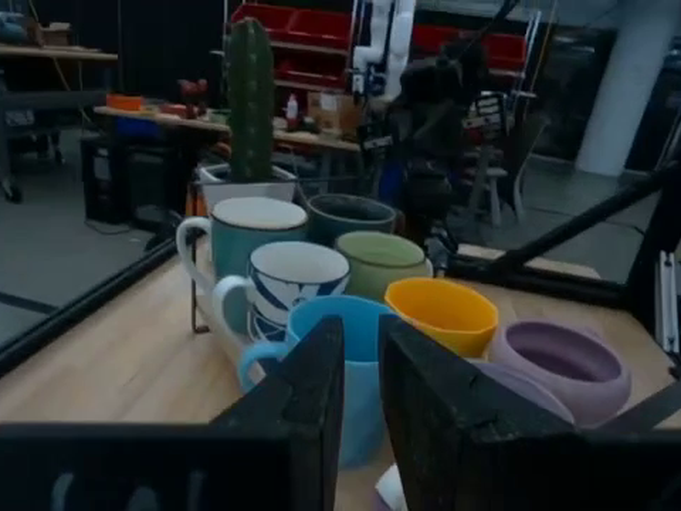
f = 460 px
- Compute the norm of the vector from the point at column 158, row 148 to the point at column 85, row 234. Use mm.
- About 712 mm, straight-line.
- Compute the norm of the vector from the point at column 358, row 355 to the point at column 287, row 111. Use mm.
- About 3111 mm, straight-line.
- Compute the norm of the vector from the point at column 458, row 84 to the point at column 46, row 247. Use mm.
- About 2748 mm, straight-line.
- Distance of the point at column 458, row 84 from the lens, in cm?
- Estimated at 56.1 cm.
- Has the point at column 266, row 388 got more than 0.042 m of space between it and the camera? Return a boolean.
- True
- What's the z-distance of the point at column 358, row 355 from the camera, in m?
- Approximately 0.359 m.
